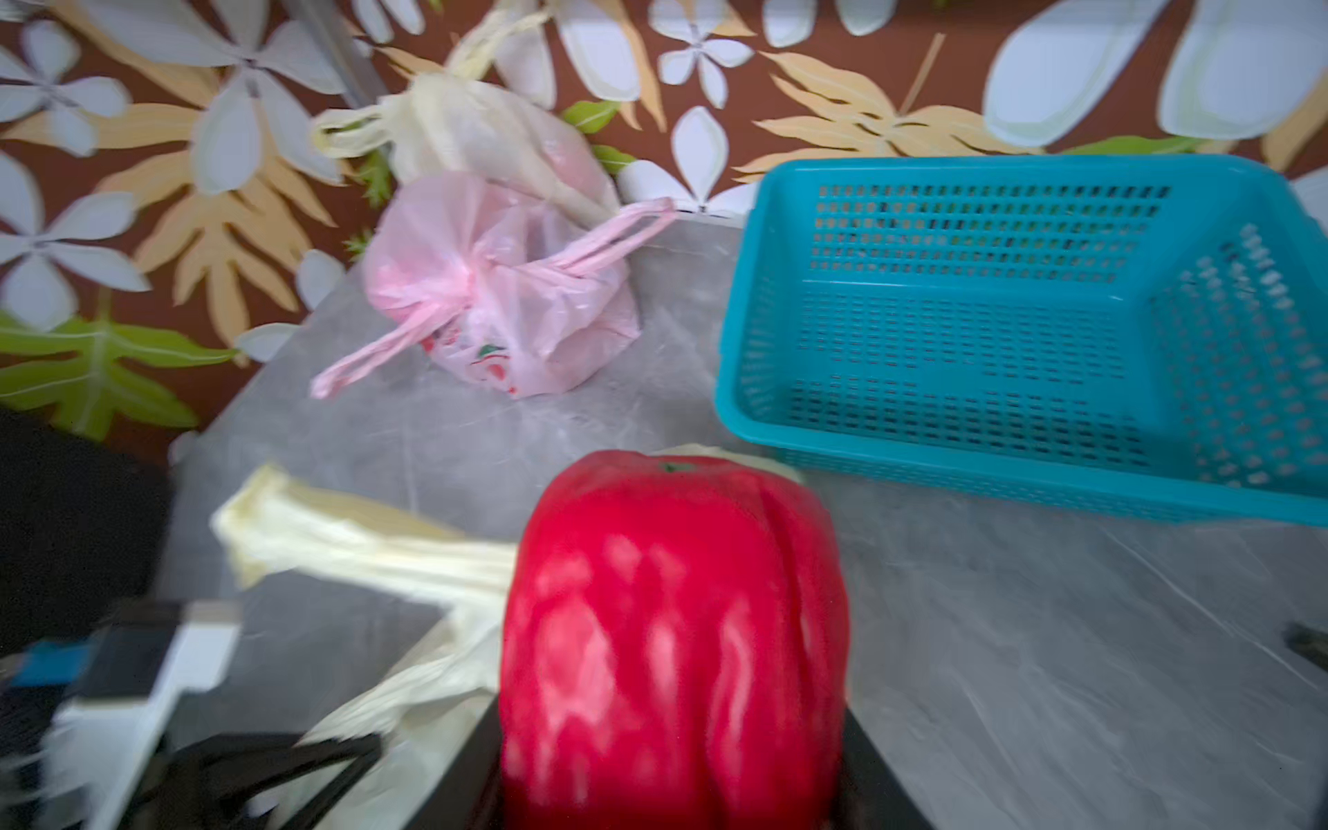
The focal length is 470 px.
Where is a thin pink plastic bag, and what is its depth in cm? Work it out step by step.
Pixel: (495, 283)
Edges: (365, 282), (638, 317)
Size in pixels = √((638 − 365)² + (317 − 282)²) = 275 px
True size ≈ 25.5 cm
Depth = focal length × true size ÷ size in pixels = 470 × 25.5 ÷ 275 = 43.6 cm
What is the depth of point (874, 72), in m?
0.400
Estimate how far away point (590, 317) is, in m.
0.426
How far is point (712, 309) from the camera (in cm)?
48.5
